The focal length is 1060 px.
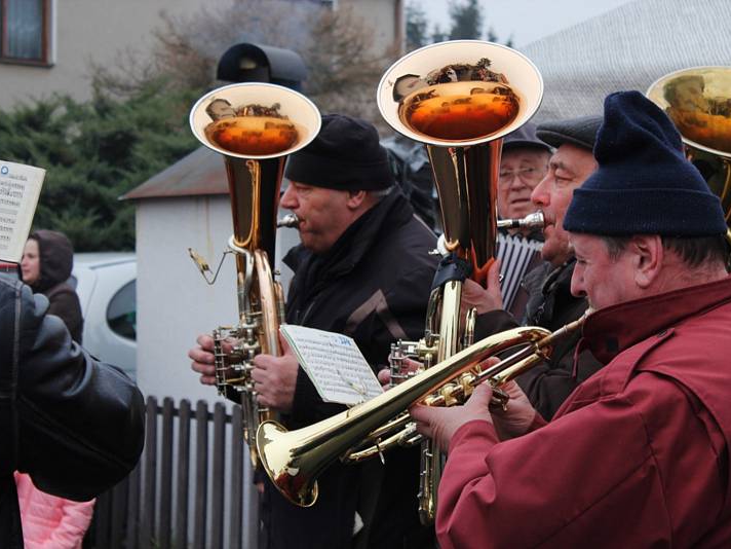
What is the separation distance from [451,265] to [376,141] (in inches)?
44.7

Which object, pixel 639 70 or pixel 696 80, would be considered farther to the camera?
pixel 639 70

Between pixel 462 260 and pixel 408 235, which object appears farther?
pixel 408 235

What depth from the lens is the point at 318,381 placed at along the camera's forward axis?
2676mm

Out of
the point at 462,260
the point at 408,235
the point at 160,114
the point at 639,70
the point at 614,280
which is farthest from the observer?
the point at 160,114

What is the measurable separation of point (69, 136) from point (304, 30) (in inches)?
153

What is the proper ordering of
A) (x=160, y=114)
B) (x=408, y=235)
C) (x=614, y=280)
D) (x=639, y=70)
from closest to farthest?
1. (x=614, y=280)
2. (x=408, y=235)
3. (x=639, y=70)
4. (x=160, y=114)

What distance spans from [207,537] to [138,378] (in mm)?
1379

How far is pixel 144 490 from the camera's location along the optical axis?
21.1 ft

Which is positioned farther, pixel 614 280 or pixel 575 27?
pixel 575 27

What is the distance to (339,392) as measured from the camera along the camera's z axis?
2.69 metres

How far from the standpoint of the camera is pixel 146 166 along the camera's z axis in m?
14.5

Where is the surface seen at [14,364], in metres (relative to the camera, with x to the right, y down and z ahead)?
(-0.71, 0.18, 2.15)

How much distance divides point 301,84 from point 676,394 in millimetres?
4871

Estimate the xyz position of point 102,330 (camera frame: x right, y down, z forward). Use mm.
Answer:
(-1900, 404, 7685)

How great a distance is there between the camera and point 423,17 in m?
36.8

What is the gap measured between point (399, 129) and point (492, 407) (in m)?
0.93

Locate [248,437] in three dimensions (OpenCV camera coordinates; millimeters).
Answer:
(-402, 561, 3666)

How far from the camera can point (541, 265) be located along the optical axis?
145 inches

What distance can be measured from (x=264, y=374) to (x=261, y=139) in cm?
91

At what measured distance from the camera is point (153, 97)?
52.1 ft

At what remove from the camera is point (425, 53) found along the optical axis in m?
3.14

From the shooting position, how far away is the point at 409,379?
8.22 ft
